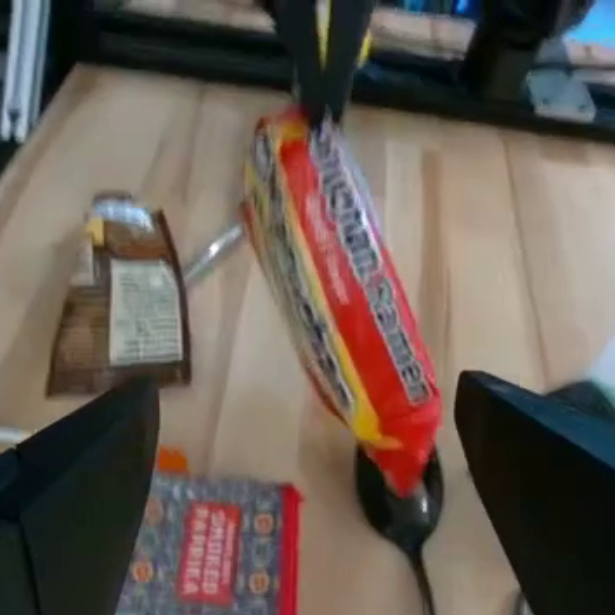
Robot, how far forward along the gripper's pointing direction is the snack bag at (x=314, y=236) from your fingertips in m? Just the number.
0.066

